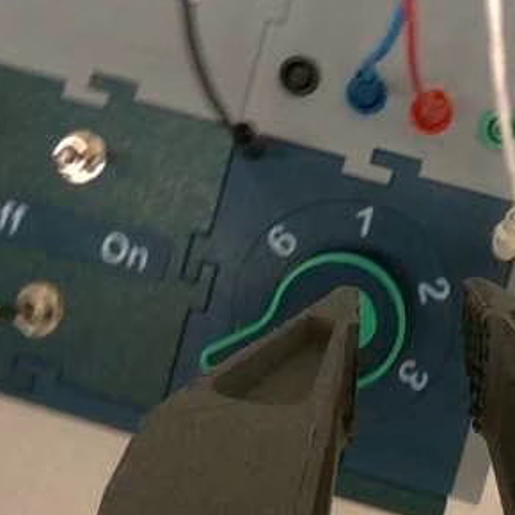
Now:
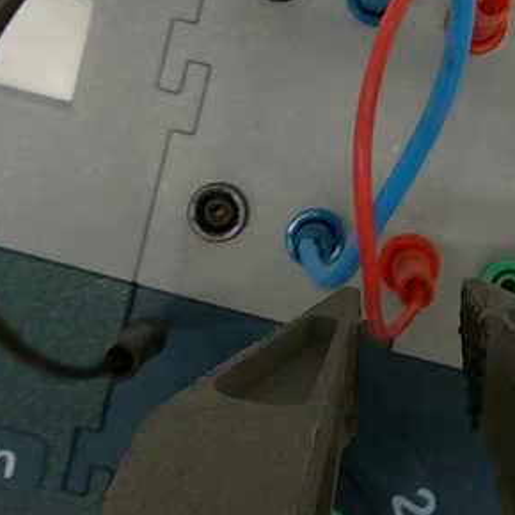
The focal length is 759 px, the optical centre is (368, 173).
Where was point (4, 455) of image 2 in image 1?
[140, 251]
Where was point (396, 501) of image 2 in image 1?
[421, 288]
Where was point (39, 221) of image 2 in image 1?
[174, 83]
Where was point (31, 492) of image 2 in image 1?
[157, 280]
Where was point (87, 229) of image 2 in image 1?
[207, 89]
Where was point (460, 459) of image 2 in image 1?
[468, 254]
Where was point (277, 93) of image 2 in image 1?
out of view
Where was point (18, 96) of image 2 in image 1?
out of view
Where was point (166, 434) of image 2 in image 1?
on the gripper
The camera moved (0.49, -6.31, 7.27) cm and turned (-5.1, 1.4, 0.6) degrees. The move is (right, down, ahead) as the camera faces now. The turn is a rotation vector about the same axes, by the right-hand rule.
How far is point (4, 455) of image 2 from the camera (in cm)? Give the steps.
Match in image 1: (140, 251)
Lens distortion: small
Without the rotation = (140, 251) rotated by (5.1, -1.4, -0.6) degrees = (121, 186)
Parallax in y = 186 - 455 = -269 px
Pixels from centre = 186 - 173 = 13 px
Depth = (focal length * move down - pixels from centre * move ahead) / parallax = (759 * (-6.31) - 13 * 7.27) / (-269) = (-4789.29 - 94.51) / (-269) = -4883.8 / (-269) = 18.2 cm
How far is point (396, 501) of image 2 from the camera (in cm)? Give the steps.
Match in image 1: (421, 288)
Lens distortion: small
Without the rotation = (421, 288) rotated by (5.1, -1.4, -0.6) degrees = (403, 219)
Parallax in y = 219 - 501 = -282 px
Pixels from centre = 219 - 173 = 46 px
Depth = (focal length * move down - pixels from centre * move ahead) / parallax = (759 * (-6.31) - 46 * 7.27) / (-282) = (-4789.29 - 334.42) / (-282) = -5123.71 / (-282) = 18.2 cm
